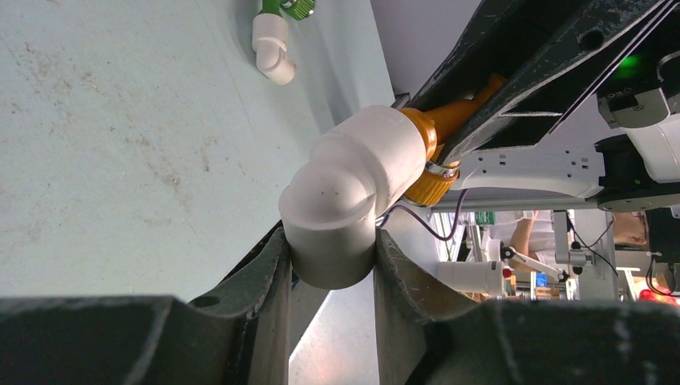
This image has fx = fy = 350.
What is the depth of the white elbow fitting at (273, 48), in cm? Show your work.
True size ≈ 3.4 cm
Opposite edges: (255, 52), (287, 45)
Size in the image = √((287 - 255)² + (52 - 45)²) = 33 px
Distance from the camera = focal length · true size / size in the image = 350 · 3.4 / 33 = 36.1 cm
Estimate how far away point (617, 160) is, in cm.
44.2
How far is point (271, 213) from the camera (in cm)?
39.0
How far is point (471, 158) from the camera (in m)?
0.483
